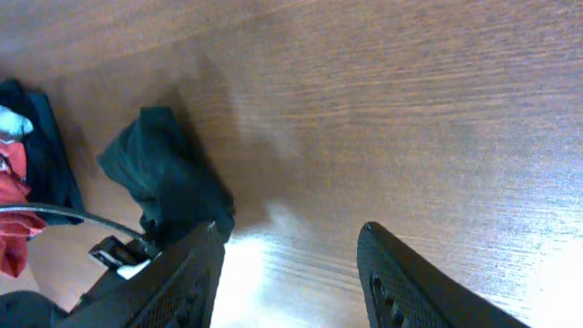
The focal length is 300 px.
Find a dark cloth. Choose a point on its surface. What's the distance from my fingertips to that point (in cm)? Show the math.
Where the fingertips would meet: pixel (288, 271), depth ≈ 9.5 cm
Dark cloth: pixel (150, 159), depth ≈ 30.6 cm
Forward = object depth − fingertip depth = 30.6 − 9.5 = 21.1 cm
Right of the fingertips ≈ -14.3 cm
Down from the fingertips ≈ -3.8 cm
Total distance = √(forward² + right² + down²) = √(21.1² + (-14.3)² + (-3.8)²) = 25.8 cm
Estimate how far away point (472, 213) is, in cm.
22.8
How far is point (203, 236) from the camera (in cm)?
8.8
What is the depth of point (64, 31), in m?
0.425
